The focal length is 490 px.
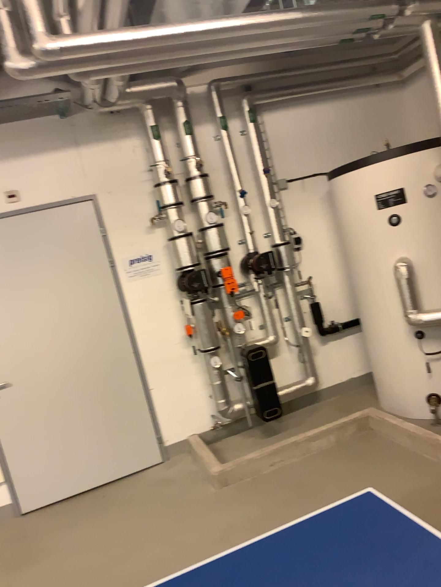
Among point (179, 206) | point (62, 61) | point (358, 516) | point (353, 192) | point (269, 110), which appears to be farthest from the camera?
point (269, 110)

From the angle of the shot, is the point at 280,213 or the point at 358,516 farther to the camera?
the point at 280,213

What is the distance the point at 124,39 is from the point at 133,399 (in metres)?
2.63

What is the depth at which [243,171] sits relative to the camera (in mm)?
4211

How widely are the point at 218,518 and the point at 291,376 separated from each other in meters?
1.67

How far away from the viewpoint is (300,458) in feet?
11.3

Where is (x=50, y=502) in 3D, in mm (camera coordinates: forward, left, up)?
(3752, 1295, -1652)

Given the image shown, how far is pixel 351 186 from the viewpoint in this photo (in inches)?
143

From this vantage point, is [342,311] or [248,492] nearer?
[248,492]

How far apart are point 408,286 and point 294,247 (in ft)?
3.87

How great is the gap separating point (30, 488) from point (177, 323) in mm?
1676

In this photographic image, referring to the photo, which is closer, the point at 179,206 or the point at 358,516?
the point at 358,516

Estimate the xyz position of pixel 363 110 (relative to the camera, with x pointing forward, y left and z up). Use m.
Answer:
(4.51, -1.32, 1.63)

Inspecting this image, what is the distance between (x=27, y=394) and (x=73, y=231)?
1293 millimetres

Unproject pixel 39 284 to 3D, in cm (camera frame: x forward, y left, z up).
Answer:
(374, 138, 2)

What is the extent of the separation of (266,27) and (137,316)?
2.30 meters

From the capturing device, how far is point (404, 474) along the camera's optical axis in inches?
115

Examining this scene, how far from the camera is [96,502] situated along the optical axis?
3.60 metres

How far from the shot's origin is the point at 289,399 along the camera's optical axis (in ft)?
14.6

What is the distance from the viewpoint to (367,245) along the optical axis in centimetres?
365

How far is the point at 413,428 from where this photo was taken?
3.46 meters

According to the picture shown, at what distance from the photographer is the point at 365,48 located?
4.27 m

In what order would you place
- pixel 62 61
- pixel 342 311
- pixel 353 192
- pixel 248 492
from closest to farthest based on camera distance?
pixel 62 61 < pixel 248 492 < pixel 353 192 < pixel 342 311
